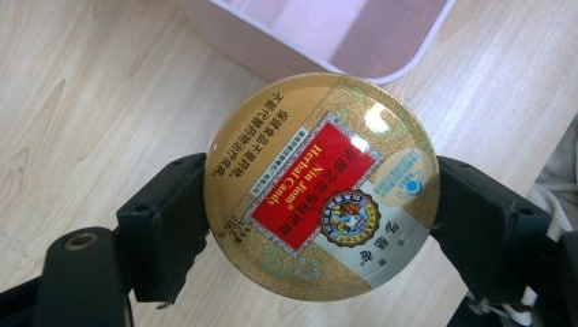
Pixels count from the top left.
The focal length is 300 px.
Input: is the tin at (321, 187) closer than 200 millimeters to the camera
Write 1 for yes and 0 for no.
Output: 1
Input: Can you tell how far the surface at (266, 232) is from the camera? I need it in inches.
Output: Depth: 3.4 inches.
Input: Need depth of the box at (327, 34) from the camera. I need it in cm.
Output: 25.3 centimeters or so.
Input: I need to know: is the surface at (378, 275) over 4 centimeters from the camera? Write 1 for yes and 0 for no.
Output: 1
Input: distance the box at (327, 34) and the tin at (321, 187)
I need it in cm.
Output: About 20.7 centimeters apart.
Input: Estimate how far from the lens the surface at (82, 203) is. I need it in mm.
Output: The camera is 271 millimeters from the surface at (82, 203).
